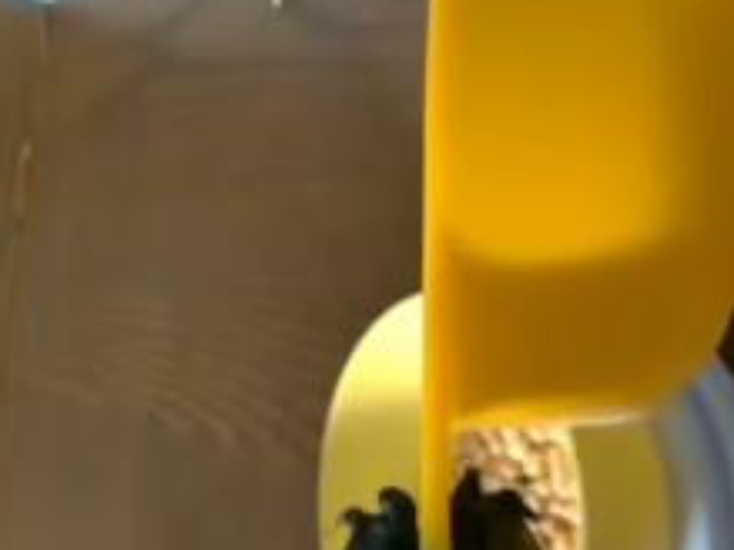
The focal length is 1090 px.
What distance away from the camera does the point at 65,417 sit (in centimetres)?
86.2

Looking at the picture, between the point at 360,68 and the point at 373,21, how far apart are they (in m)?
0.024

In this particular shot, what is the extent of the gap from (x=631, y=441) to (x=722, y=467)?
0.028 meters

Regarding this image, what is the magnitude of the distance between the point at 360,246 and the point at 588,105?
16.38 inches

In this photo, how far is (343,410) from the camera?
349 mm

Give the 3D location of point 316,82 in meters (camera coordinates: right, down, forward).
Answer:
(-0.026, -0.101, 0.564)

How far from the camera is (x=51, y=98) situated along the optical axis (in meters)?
0.992

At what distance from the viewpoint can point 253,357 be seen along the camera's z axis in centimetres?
59.4

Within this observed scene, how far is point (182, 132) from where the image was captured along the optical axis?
718mm

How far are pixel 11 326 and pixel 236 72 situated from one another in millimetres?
481

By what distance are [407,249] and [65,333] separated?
48.7cm

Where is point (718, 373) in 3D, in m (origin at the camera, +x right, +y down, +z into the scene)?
(0.100, 0.028, 0.308)

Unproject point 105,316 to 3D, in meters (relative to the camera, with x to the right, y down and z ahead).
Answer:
(-0.189, 0.029, 0.803)

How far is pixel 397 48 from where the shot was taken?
1.647 feet

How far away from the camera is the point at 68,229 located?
0.909m

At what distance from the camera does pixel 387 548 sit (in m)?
0.086

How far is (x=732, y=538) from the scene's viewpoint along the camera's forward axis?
287 mm

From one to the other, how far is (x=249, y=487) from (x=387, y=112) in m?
0.215
